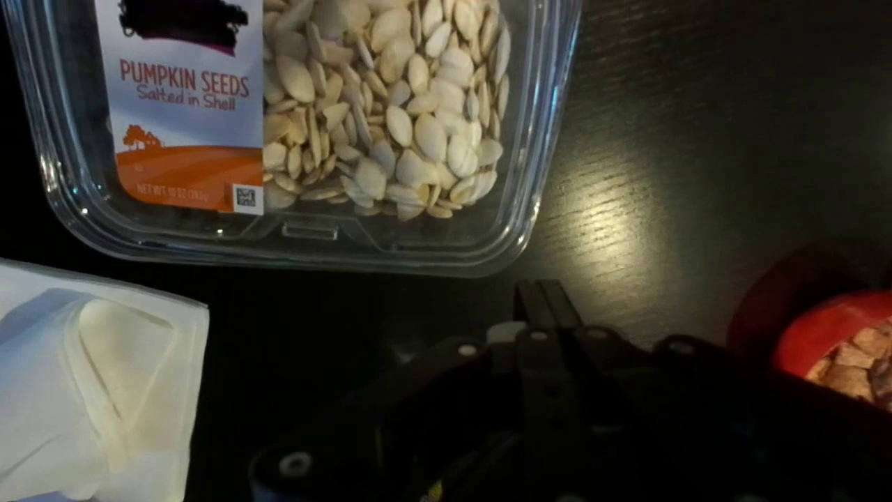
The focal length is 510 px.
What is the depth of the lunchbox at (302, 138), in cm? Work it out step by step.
Physical size ≈ 20.3 cm
Opposite edges: (33, 138), (555, 138)
Size in pixels = 555 - 33 = 522 px
Distance from the camera = focal length * physical size / size in pixels = 510 * 20.3 / 522 = 19.8 cm
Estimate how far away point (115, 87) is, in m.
0.172
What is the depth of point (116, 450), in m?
0.305
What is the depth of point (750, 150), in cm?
28.4
